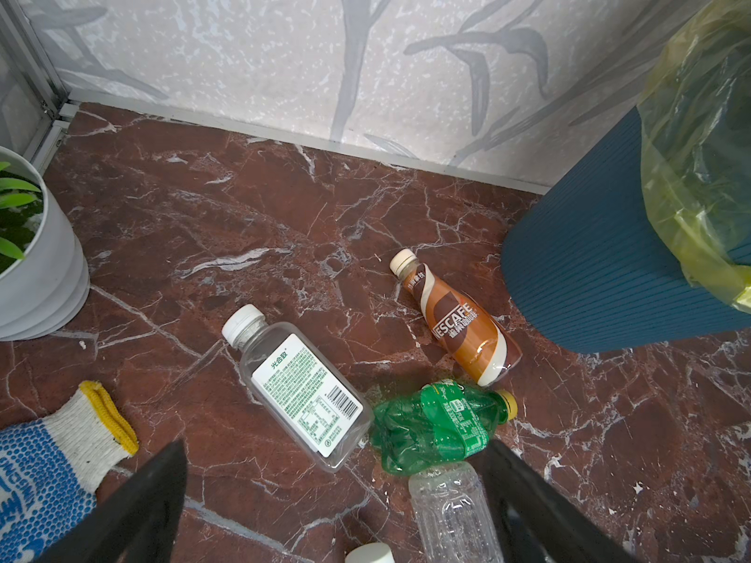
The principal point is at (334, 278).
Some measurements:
Operator: Tell me where the green-and-white label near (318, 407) is, measured from the fingertips: x, y, z in m, camera axes x right, y down, z forward.
Robot: (-0.013, 0.056, 0.188)
